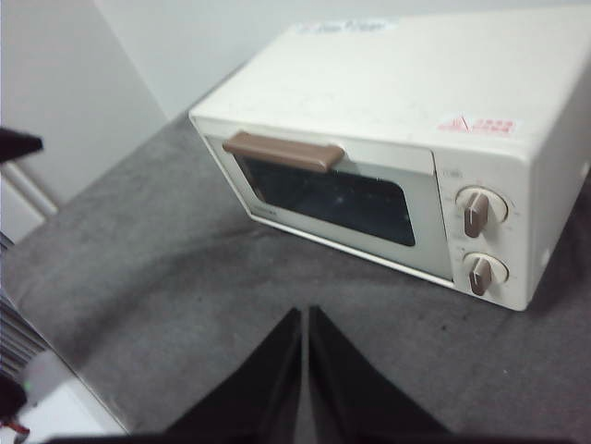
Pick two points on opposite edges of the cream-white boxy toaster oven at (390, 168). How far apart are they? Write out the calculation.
Physical size ≈ 27.0 cm
Edges: (390, 19), (390, 266)
Apparent size = 266 - 19 = 247 px
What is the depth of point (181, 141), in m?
0.885
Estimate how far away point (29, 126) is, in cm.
137.8
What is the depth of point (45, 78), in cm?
135.9
